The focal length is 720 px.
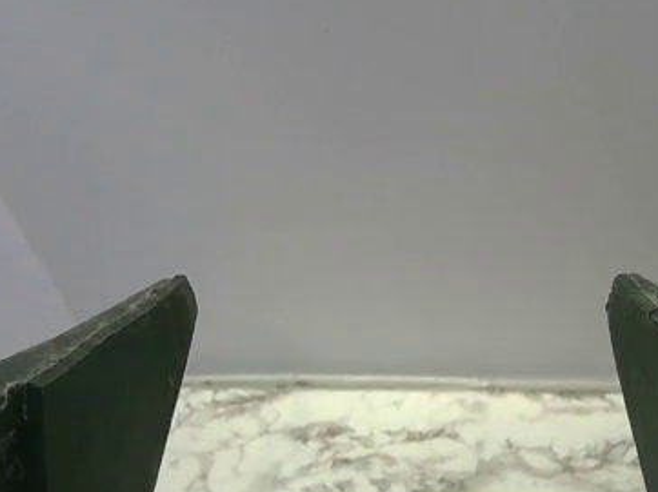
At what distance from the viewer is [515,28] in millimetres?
686

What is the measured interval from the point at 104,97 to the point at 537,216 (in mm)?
554

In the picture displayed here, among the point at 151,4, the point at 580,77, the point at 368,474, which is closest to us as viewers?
the point at 580,77

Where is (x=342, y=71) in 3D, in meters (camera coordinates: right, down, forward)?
(0.016, -0.193, 0.784)

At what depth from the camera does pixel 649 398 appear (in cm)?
12.0

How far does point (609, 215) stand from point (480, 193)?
14.8 centimetres

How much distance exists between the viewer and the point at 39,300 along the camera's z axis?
1.145 metres

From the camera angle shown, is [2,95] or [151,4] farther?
[2,95]

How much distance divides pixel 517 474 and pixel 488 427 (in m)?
0.084

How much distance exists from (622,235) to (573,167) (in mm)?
102

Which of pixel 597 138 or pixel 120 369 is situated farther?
pixel 597 138

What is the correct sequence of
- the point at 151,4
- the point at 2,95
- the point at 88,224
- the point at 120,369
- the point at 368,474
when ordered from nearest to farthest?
the point at 120,369 < the point at 151,4 < the point at 368,474 < the point at 2,95 < the point at 88,224

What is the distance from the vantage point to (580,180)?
75.8 centimetres

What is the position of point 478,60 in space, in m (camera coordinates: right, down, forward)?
(0.156, -0.193, 0.719)

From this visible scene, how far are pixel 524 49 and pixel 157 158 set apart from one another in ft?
1.634

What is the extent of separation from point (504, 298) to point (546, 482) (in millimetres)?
221

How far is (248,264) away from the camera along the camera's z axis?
100.9 centimetres

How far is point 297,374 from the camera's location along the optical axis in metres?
1.096

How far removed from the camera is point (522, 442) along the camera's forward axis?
2.791ft

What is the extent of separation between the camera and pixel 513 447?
2.781ft

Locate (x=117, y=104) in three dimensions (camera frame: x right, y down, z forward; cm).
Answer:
(-26.2, -17.8, 92.2)

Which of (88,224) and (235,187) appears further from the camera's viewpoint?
(88,224)

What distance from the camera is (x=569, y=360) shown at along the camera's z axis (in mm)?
902
